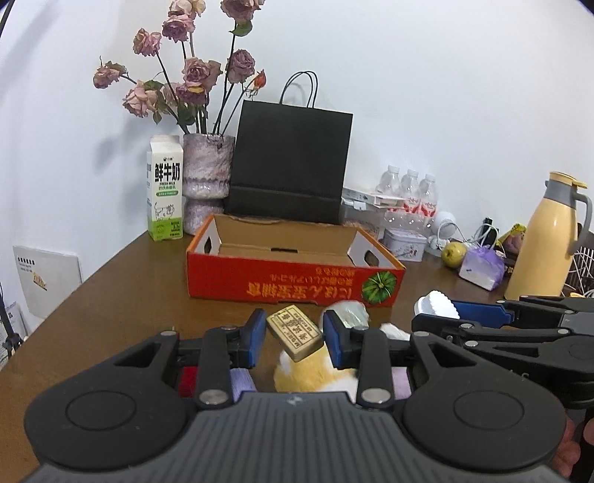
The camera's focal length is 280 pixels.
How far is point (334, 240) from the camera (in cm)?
61.3
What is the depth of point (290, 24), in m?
0.563
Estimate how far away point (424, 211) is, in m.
0.715
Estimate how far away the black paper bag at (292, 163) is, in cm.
62.2
